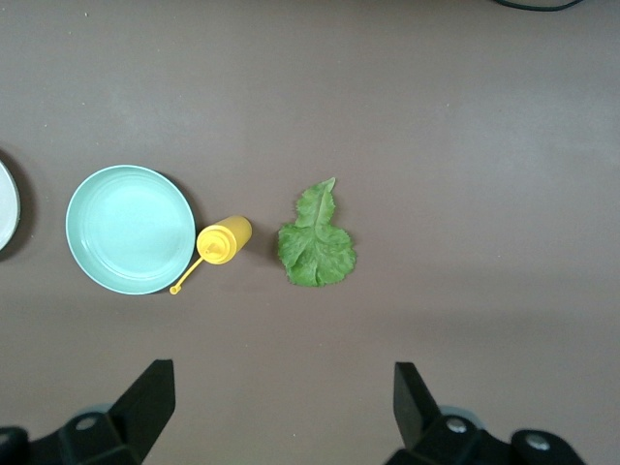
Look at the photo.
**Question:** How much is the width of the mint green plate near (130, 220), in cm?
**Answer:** about 19.9 centimetres

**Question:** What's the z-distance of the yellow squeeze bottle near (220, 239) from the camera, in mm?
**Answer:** about 434 millimetres

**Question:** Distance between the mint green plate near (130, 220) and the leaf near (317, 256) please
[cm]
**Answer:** about 29.6 centimetres

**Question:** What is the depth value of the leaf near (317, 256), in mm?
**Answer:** about 578 millimetres

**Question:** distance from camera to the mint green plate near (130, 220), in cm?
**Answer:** about 58.1 centimetres

